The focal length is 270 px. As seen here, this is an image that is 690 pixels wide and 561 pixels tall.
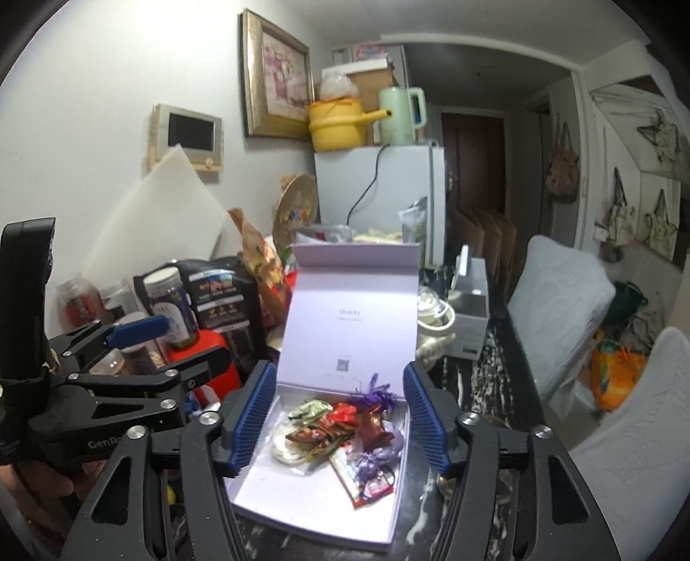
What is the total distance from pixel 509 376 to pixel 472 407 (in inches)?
5.01

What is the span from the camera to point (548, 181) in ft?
4.99

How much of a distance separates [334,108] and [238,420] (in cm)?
103.8

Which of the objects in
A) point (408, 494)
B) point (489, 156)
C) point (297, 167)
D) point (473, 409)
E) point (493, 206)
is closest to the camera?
point (408, 494)

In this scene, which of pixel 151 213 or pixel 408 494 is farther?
pixel 151 213

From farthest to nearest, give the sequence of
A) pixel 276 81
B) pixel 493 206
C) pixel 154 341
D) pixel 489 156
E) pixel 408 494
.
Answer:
pixel 493 206 > pixel 489 156 > pixel 276 81 > pixel 154 341 > pixel 408 494

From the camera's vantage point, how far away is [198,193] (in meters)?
0.53

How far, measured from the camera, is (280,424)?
0.41 m

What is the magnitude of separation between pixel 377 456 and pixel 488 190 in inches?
153.40

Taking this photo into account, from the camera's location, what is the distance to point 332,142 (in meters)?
0.90

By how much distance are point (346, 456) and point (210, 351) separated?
0.29 m

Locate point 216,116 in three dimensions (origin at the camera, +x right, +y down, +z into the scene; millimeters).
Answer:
(-339, -491, 554)

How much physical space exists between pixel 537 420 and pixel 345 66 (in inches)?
55.08

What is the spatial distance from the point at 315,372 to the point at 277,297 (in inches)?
5.72

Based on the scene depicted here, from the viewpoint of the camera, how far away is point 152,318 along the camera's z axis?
181mm

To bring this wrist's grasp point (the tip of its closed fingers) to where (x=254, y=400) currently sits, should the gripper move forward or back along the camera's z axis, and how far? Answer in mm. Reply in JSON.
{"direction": "back", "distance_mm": 38}

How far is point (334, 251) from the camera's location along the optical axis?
46.0 cm

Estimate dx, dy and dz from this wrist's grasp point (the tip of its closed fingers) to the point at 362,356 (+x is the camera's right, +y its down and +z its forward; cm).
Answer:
(3.4, 6.2, 28.3)

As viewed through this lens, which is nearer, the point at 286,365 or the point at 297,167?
the point at 286,365

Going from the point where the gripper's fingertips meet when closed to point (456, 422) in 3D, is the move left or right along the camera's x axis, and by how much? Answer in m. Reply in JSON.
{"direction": "right", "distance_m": 0.040}

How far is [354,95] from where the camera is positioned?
0.80 metres

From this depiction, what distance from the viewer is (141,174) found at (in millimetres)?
394

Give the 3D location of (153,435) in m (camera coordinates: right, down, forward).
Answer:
(-0.064, 0.049, 0.065)

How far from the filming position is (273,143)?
83.1 cm

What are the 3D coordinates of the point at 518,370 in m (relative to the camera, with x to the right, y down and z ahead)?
(0.378, 0.162, 0.454)

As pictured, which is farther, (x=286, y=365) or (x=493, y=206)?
(x=493, y=206)

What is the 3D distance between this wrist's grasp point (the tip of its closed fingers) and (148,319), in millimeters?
166
